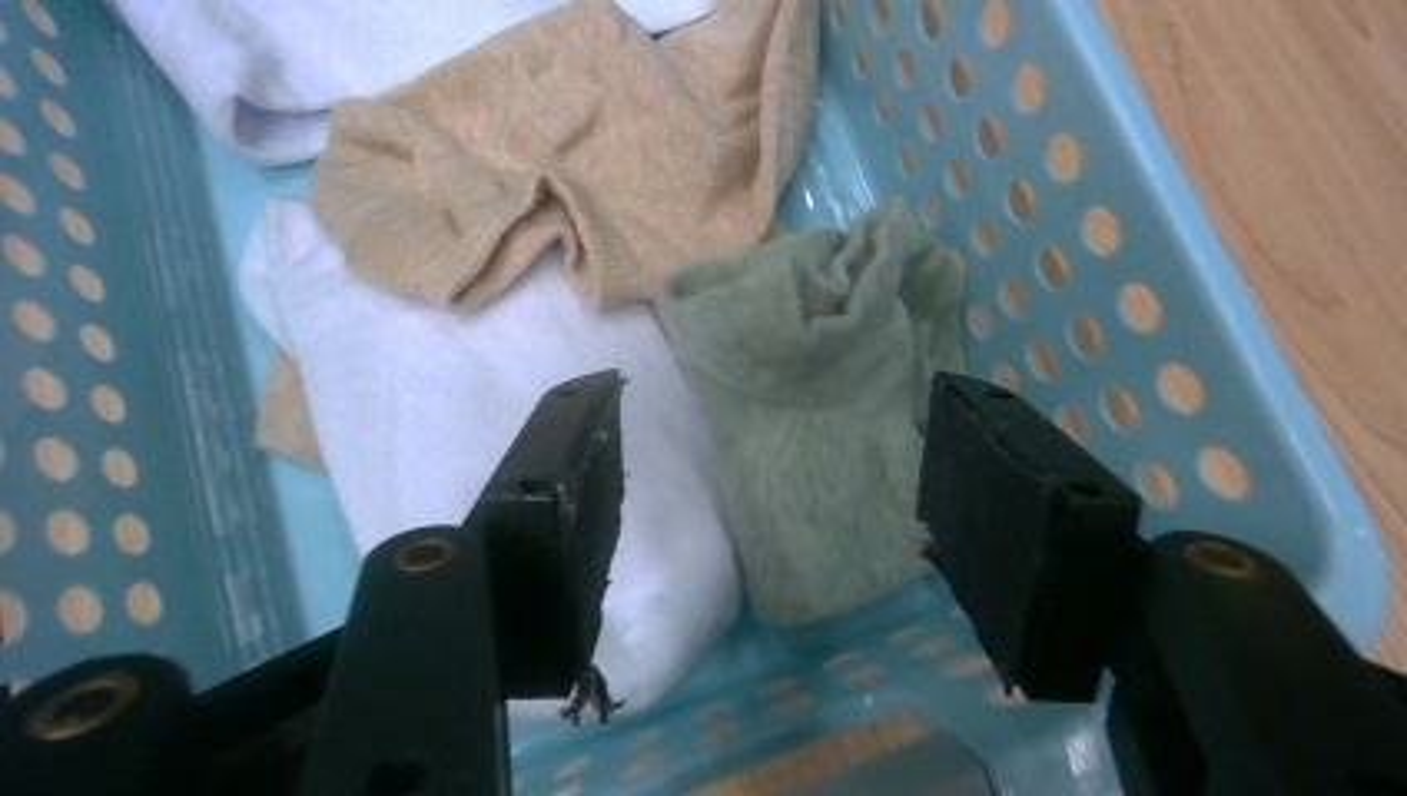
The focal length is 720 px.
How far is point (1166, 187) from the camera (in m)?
0.113
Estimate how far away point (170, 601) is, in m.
0.155
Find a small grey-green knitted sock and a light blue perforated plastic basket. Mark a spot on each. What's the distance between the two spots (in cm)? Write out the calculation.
Small grey-green knitted sock: pixel (808, 323), depth ~ 12.9 cm
Light blue perforated plastic basket: pixel (177, 555), depth ~ 16.1 cm
Gap across the image ~ 14.5 cm
Depth gap = 16.1 - 12.9 = 3.2 cm
Distance = sqrt(gap across the image**2 + depth gap**2) = sqrt(14.5**2 + 3.2**2) = 14.8 cm
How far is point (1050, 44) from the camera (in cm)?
12.5
